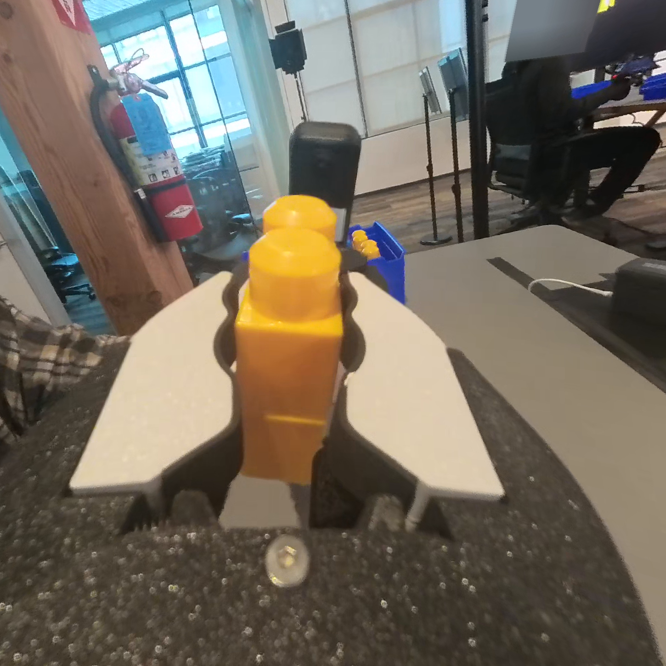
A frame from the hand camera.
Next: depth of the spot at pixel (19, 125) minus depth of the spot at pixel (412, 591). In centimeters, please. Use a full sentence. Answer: How much farther the spot at pixel (19, 125) is than the spot at pixel (412, 591) from the camera: 59.6 cm.
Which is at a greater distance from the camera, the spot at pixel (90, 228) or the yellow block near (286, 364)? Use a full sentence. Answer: Of the spot at pixel (90, 228) and the yellow block near (286, 364), the more distant from the viewpoint is the spot at pixel (90, 228).
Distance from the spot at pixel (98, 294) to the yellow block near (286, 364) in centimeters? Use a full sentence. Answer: The segment joining the yellow block near (286, 364) and the spot at pixel (98, 294) has a length of 92.7 cm.
